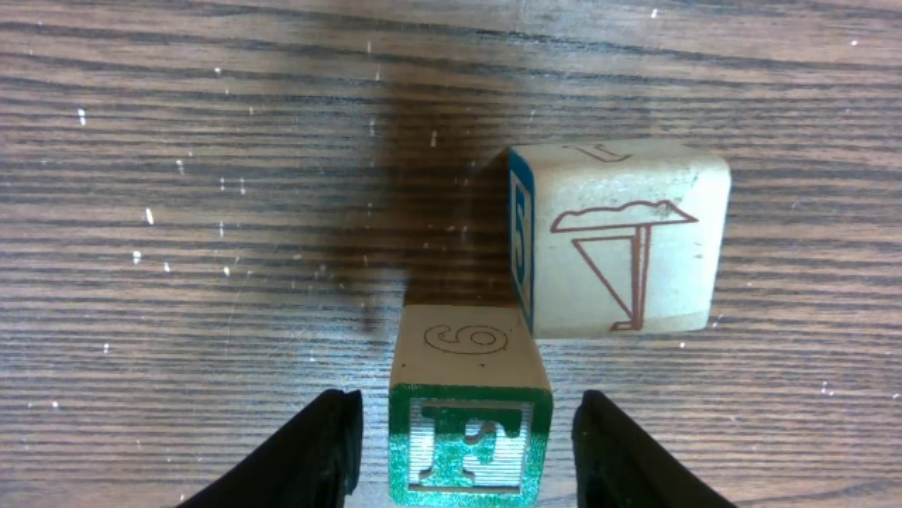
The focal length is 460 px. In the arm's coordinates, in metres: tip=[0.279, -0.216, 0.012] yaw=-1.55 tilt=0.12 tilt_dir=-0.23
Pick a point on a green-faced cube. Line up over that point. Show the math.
Green-faced cube: at (471, 388)
Spot straight below the gripper: (447, 417)
Offset right in the image ≈ 0.004 m
Offset up in the image ≈ 0.014 m
Image right, in the arm's axes = (cos(yaw), sin(yaw)) = (cos(-1.55), sin(-1.55)) = (0.021, -1.000)
Image up, in the arm's axes = (-sin(yaw), cos(yaw)) = (1.000, 0.021)
Move = offset right * image right + offset up * image up = 0.004 * (0.021, -1.000) + 0.014 * (1.000, 0.021) = (0.014, -0.004) m
New position = tip + move = (0.279, -0.216) + (0.014, -0.004) = (0.293, -0.220) m
Distance to move = sqrt(0.014^2 + (-0.004)^2) = 0.015 m
Lined up already (within 0.02 m)? 0.015 < 0.02, so yes
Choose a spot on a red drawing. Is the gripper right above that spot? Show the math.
Red drawing: at (640, 216)
Spot straight below the gripper: (447, 417)
Offset right in the image ≈ 0.030 m
Offset up in the image ≈ 0.045 m
Image right, in the arm's axes = (cos(yaw), sin(yaw)) = (cos(-1.55), sin(-1.55)) = (0.021, -1.000)
Image up, in the arm's axes = (-sin(yaw), cos(yaw)) = (1.000, 0.021)
Move = offset right * image right + offset up * image up = 0.030 * (0.021, -1.000) + 0.045 * (1.000, 0.021) = (0.046, -0.029) m
New position = tip + move = (0.279, -0.216) + (0.046, -0.029) = (0.325, -0.245) m
Distance to move = sqrt(0.046^2 + (-0.029)^2) = 0.054 m
Lined up (within 0.02 m)? 0.054 >= 0.02, so no
